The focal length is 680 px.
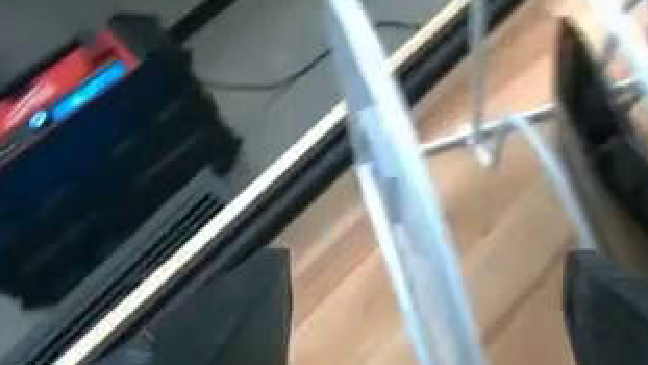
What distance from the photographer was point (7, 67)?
6.049ft

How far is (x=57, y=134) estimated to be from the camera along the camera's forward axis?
115.0 centimetres

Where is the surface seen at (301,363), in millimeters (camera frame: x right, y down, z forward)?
(-12, 100, 380)

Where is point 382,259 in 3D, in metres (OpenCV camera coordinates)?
(0.035, 0.045, 0.399)

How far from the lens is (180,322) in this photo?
0.079 meters

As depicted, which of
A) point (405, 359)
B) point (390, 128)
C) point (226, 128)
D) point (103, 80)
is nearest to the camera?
point (390, 128)

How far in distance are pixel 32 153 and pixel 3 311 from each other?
494 millimetres

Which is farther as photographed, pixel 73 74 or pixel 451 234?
pixel 73 74

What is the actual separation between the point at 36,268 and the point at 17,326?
22.1cm

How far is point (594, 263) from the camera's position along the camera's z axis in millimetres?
97

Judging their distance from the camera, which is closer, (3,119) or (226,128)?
(3,119)

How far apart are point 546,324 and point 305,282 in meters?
0.139

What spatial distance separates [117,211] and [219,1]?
2.349ft

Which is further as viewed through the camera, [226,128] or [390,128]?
[226,128]

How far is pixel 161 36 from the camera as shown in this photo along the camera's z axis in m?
1.208

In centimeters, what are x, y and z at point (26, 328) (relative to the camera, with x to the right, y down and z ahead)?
(-60.9, 29.8, 143.4)

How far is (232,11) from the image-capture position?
1.760 m

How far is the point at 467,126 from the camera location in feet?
1.407

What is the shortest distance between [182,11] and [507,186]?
5.079ft

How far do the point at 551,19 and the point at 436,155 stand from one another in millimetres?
133

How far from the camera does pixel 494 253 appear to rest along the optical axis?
385 millimetres

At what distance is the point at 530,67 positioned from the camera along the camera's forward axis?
441mm

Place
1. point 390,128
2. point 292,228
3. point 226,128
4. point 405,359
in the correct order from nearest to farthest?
1. point 390,128
2. point 405,359
3. point 292,228
4. point 226,128
